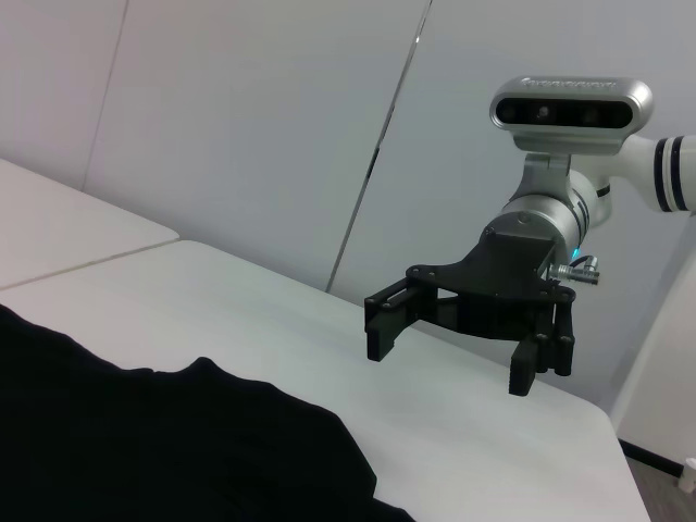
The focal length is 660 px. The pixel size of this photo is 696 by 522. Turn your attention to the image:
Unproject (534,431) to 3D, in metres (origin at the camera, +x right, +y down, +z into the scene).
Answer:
(0.196, 0.169, 0.675)

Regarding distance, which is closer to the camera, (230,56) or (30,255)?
(30,255)

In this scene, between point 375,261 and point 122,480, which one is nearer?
point 122,480

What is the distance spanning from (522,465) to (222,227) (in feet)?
1.729

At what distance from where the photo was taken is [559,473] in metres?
0.599

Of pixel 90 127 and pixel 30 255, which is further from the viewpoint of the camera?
pixel 90 127

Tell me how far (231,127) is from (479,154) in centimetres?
33.0

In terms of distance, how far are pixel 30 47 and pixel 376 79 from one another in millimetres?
486

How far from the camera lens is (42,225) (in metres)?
0.764

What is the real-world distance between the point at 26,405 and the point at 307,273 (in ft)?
1.713

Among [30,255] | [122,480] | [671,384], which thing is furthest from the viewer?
[671,384]

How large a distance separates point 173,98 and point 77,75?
0.142 meters

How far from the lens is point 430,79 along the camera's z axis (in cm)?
82.2

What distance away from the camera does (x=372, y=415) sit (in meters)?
0.583

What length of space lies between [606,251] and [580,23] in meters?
0.274

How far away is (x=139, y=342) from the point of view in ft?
1.865

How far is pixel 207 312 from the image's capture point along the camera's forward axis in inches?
26.76

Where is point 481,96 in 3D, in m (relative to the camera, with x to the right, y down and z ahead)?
(0.172, -0.207, 0.813)

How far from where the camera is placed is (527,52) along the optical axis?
791 millimetres

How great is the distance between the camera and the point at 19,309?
21.74 inches

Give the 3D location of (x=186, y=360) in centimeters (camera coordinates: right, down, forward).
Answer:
(-13.1, 8.1, 56.4)

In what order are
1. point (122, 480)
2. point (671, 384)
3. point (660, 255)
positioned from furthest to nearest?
point (671, 384), point (660, 255), point (122, 480)

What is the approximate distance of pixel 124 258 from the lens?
0.755 m
